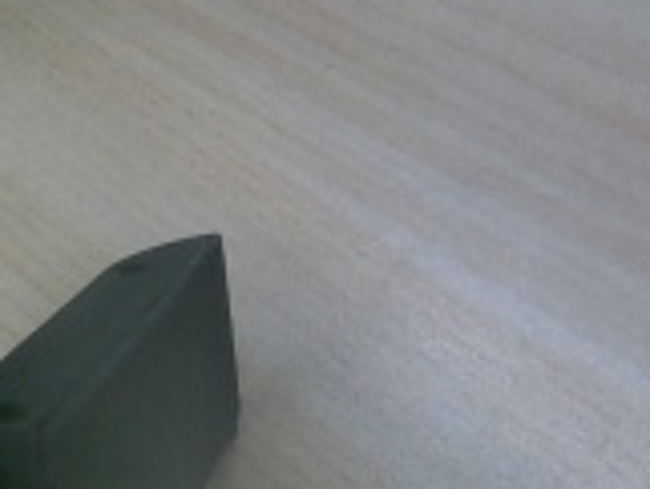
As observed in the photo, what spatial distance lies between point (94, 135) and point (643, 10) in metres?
0.082

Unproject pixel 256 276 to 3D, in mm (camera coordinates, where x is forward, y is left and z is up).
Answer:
(117, 8, -4)

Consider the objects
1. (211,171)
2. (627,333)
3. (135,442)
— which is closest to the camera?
(135,442)

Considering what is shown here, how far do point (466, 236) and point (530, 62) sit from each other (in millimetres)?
30

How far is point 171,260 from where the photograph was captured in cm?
8.7

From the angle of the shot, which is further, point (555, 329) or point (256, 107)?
point (256, 107)

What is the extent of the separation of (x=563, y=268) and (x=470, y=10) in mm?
46

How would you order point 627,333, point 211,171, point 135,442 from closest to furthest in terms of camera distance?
point 135,442 < point 627,333 < point 211,171

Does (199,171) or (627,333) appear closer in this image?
(627,333)

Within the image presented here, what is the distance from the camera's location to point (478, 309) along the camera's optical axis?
109mm

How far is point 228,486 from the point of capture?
4.11 inches

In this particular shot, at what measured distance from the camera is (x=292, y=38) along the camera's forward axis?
134 millimetres

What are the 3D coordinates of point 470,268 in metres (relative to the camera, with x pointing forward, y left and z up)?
(0.112, -0.019, -0.003)

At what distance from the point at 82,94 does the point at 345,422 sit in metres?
0.064

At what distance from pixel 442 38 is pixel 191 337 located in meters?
0.067

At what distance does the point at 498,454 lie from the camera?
0.100m

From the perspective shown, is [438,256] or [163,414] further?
[438,256]

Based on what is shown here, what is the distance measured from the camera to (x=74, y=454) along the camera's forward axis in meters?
0.066

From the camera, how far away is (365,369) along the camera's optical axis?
0.108m

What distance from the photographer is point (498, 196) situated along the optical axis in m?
0.116

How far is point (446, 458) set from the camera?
0.331 feet

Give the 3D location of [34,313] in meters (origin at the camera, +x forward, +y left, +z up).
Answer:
(0.120, 0.036, -0.009)

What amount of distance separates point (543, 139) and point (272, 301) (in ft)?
0.139
